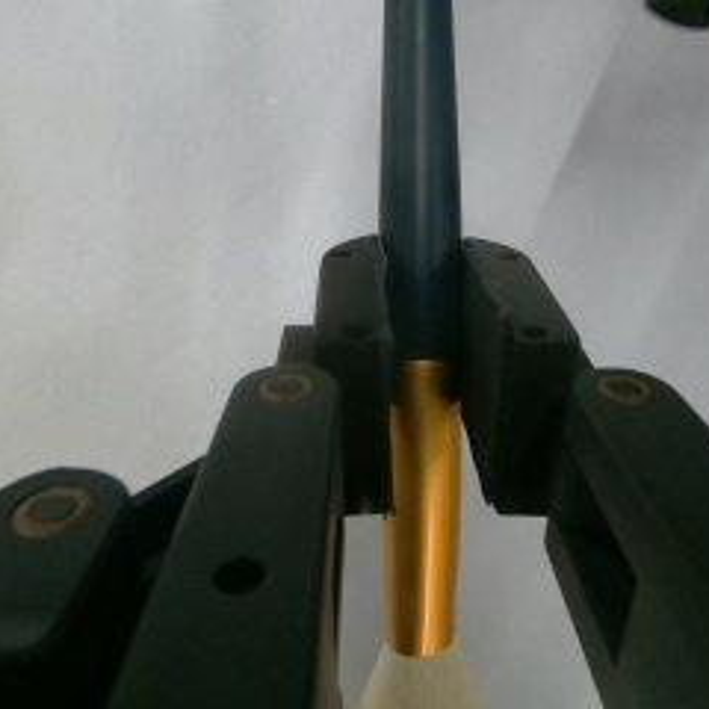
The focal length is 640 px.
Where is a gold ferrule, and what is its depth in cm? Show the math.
Pixel: (420, 527)
Endpoints: (422, 361), (422, 654)
Apparent size = 654 - 361 = 293 px
Physical size ~ 5.1 cm
Depth = focal length * physical size / apparent size = 640 * 5.1 / 293 = 11.1 cm
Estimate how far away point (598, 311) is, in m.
0.18
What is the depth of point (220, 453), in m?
0.07
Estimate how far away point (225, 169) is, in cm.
16.5
